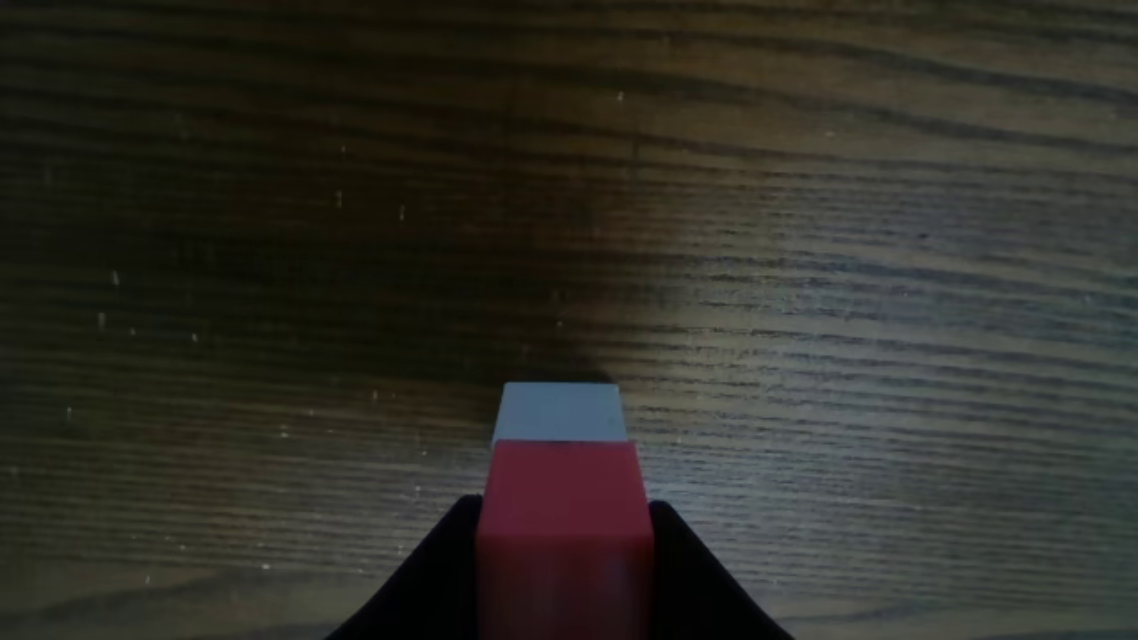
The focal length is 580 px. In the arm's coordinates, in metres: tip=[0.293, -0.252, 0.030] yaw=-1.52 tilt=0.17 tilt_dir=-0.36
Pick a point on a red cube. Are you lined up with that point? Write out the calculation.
Red cube: pixel (564, 484)
Going straight down, the gripper lands at: (557, 534)
Error right in the picture ≈ 0.001 m
Error up in the picture ≈ 0.010 m
Picture right, in the arm's axes = (cos(yaw), sin(yaw)) = (cos(-1.52), sin(-1.52)) = (0.051, -0.999)
Picture up, in the arm's axes = (-sin(yaw), cos(yaw)) = (0.999, 0.051)
Move = error right * picture right + error up * picture up = 0.001 * (0.051, -0.999) + 0.010 * (0.999, 0.051) = (0.010, 0.000) m
Target = tip + move = (0.293, -0.252) + (0.010, 0.000) = (0.303, -0.252) m
Length of the move = sqrt(0.010^2 + 0.000^2) = 0.010 m
Lined up (within 0.02 m)? 0.010 < 0.02, so yes
